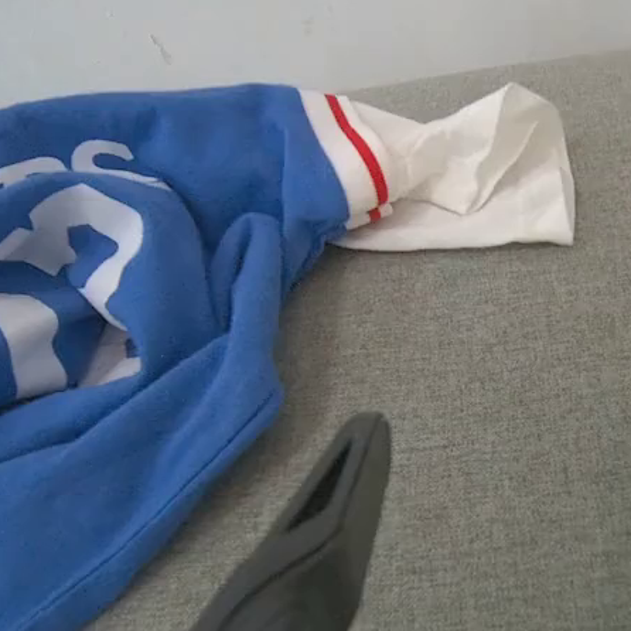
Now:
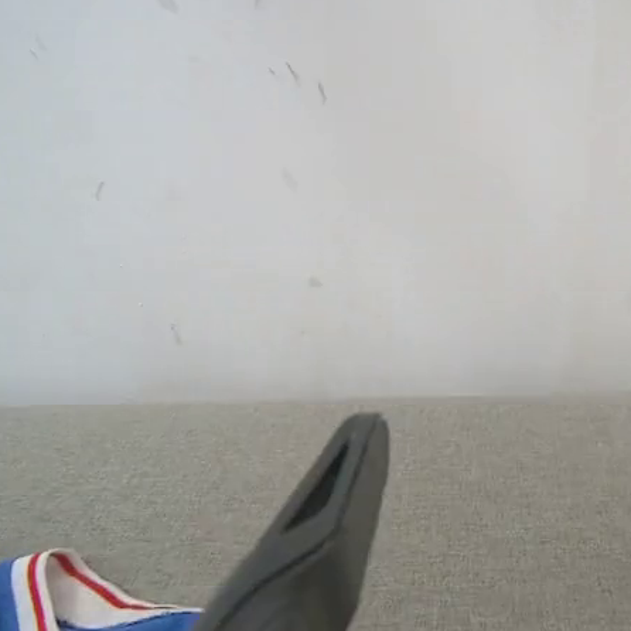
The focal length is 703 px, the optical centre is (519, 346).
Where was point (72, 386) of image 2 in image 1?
hidden
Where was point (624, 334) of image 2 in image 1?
out of view
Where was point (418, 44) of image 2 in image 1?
out of view
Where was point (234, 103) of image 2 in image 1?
out of view
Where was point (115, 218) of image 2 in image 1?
out of view
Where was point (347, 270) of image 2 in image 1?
out of view
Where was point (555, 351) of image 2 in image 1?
out of view
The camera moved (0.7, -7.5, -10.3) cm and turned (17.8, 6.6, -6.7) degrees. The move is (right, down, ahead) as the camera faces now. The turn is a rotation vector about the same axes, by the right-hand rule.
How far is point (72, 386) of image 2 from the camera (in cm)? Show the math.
In image 1: hidden, so can't triangulate
Estimated depth: about 62.3 cm
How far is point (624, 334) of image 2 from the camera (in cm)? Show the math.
In image 1: out of view, so can't triangulate
Estimated depth: about 62.0 cm
